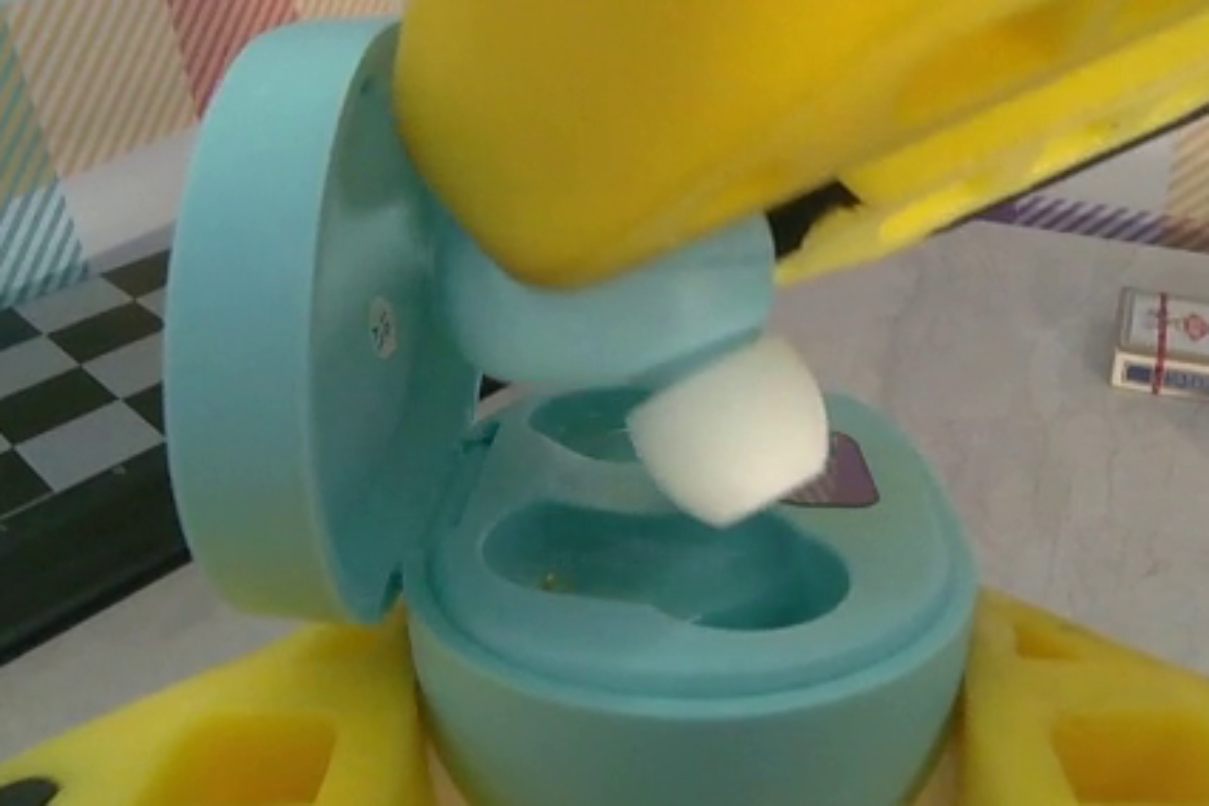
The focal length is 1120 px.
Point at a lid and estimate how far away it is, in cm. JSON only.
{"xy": [319, 387], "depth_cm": 5.8}
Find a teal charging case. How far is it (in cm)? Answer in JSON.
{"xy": [679, 705], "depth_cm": 6.0}
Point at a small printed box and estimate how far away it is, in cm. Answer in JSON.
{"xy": [1190, 350], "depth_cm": 47.0}
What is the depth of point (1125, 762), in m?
0.067
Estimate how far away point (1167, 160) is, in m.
0.654
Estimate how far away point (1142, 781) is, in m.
0.067
